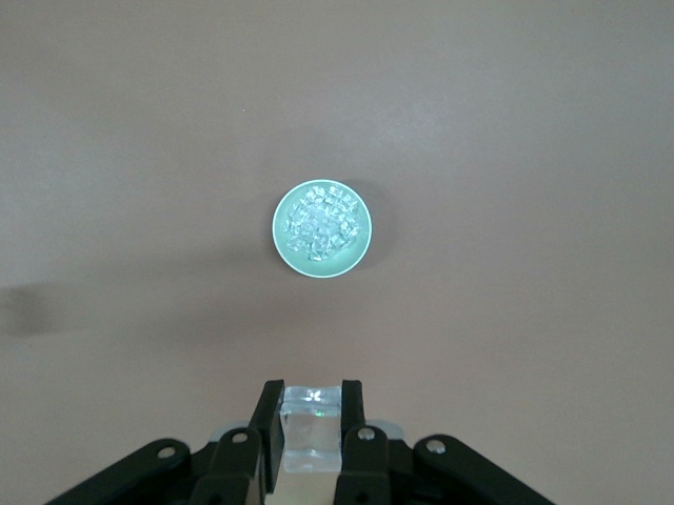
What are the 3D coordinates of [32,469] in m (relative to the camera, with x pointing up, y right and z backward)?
(-0.362, -0.515, -0.678)

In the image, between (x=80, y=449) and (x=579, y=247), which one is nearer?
(x=579, y=247)

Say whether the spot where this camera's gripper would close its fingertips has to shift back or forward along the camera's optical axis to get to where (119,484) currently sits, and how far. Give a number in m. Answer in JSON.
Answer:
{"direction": "back", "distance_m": 0.068}

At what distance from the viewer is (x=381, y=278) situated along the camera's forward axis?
2.025 ft

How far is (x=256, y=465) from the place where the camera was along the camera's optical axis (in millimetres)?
105

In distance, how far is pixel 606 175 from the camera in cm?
58.8

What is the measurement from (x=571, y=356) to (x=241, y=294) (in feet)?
1.727

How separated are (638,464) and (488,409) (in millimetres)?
278

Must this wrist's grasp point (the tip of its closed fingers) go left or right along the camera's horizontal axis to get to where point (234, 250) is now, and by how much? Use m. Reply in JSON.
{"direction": "left", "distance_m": 0.147}

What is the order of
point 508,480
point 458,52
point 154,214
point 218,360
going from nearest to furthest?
point 508,480, point 458,52, point 154,214, point 218,360

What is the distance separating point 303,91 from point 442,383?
19.38 inches

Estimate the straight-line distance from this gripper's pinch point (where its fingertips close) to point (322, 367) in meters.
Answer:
0.496

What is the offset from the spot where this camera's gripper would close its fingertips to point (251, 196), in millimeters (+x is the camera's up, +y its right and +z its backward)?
(145, -118, -432)

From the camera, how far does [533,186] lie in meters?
0.592

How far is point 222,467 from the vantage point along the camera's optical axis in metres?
0.101

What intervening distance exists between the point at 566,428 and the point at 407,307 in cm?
34.1

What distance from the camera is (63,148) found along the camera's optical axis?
58.3 centimetres

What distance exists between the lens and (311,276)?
0.573m

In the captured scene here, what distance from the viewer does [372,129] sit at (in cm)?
57.8

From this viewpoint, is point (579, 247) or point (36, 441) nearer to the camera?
point (579, 247)

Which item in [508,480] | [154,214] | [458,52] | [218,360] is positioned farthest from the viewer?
[218,360]

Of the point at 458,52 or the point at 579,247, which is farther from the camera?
the point at 579,247

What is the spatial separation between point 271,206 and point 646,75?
558mm

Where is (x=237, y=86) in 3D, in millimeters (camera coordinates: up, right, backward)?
(234, -143, -567)

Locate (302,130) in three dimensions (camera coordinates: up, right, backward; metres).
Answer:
(0.175, -0.052, -0.579)

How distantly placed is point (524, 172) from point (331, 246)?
301 mm

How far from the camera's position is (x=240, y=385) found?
650mm
